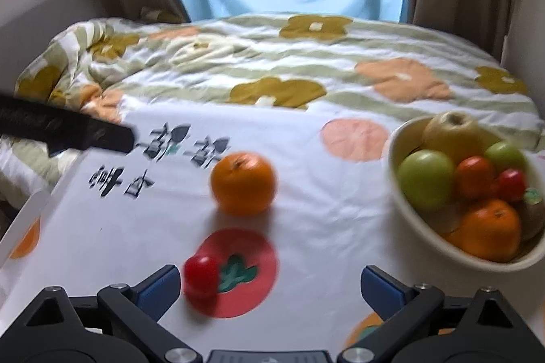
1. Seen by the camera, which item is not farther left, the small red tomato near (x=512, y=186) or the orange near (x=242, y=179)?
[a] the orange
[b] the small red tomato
b
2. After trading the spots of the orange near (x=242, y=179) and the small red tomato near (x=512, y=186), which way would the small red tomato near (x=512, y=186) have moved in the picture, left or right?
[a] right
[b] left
b
